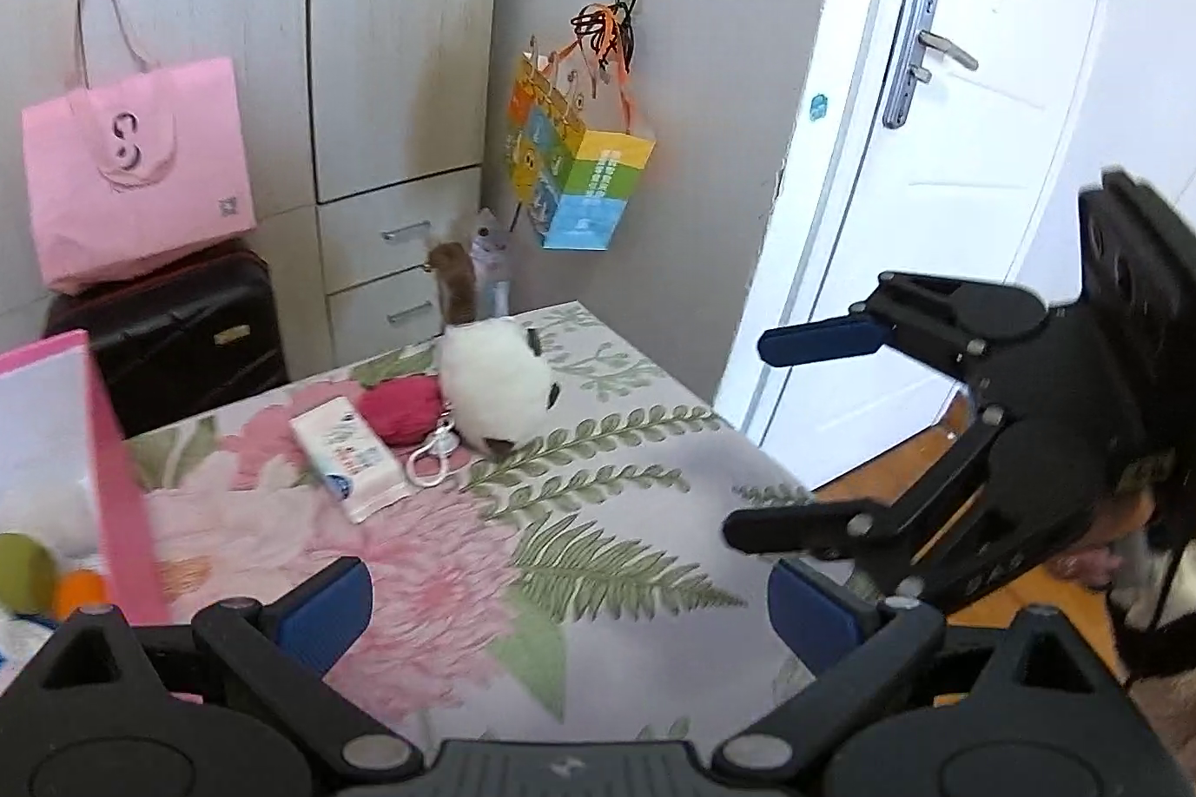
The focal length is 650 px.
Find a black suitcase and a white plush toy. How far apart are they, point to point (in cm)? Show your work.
Black suitcase: pixel (187, 338), depth ≈ 75.0 cm
White plush toy: pixel (495, 377), depth ≈ 38.3 cm
Gap in the image plane ≈ 46.2 cm
Depth gap = 75.0 - 38.3 = 36.7 cm
Total distance = √(gap in the image plane² + depth gap²) = √(46.2² + 36.7²) = 59.0 cm
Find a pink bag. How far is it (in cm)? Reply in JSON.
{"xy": [138, 165], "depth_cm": 66.8}
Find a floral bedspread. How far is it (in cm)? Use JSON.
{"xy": [563, 592], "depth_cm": 34.8}
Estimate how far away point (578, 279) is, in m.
1.07
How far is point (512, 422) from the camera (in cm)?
39.0
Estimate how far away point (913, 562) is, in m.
0.17
